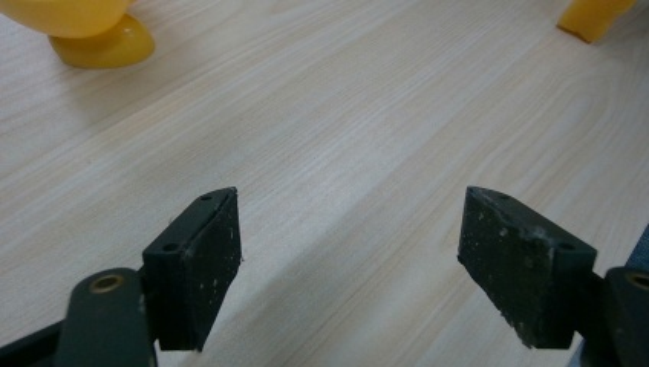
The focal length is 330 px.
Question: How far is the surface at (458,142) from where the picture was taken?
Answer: 0.184 meters

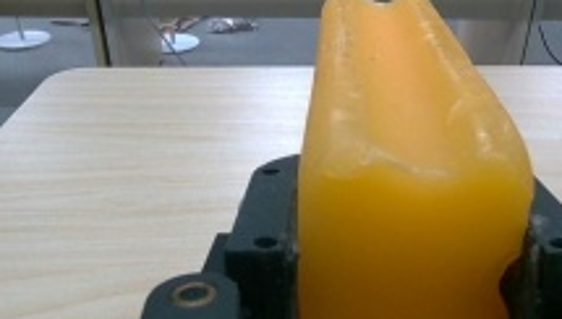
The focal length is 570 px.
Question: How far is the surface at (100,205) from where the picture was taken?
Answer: 0.270 meters

